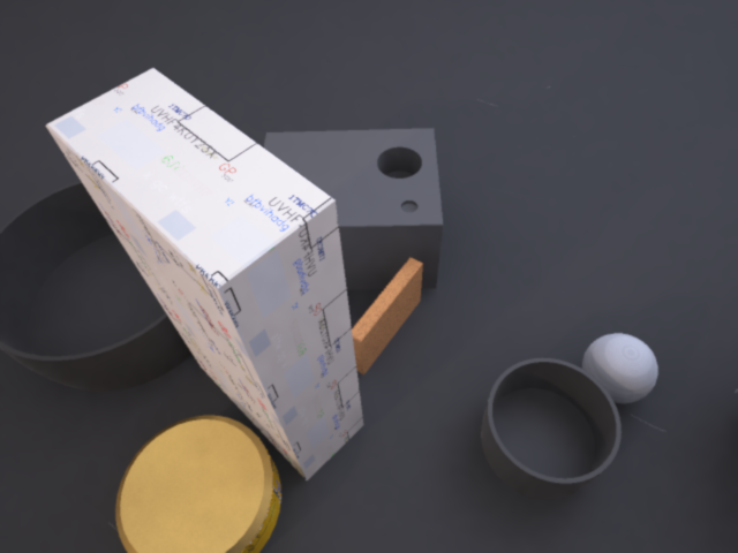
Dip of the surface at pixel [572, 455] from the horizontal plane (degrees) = 0
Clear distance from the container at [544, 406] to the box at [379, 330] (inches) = 3.1
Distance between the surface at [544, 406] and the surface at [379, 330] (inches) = 4.5
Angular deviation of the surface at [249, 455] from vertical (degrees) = 90
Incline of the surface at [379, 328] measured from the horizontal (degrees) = 90
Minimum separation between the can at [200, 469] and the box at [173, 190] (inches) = 0.2
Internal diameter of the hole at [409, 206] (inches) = 0.4
